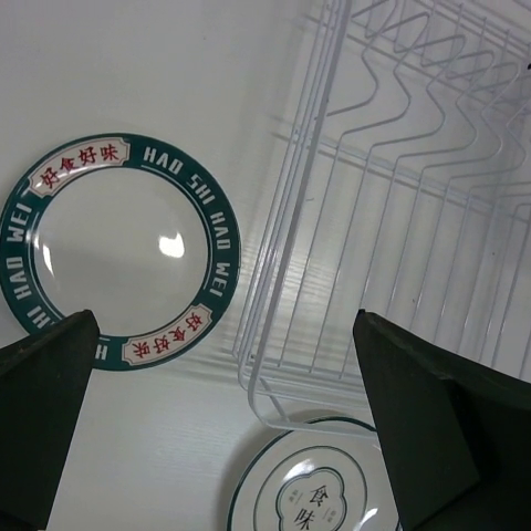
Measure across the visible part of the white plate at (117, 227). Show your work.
Actual span ~ 18.0 cm
Edge pixels: (12, 192), (227, 305)
Apparent span = sqrt((227 - 12)**2 + (305 - 192)**2) = 243 px
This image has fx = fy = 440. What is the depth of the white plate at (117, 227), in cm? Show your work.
Depth = focal length * actual span / apparent span = 440 * 18.0 / 243 = 32.6 cm
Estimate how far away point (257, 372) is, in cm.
38.2
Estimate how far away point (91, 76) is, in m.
0.33
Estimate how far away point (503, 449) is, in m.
0.07
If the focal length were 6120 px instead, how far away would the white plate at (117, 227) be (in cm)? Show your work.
Depth = focal length * actual span / apparent span = 6120 * 18.0 / 243 = 453.3 cm
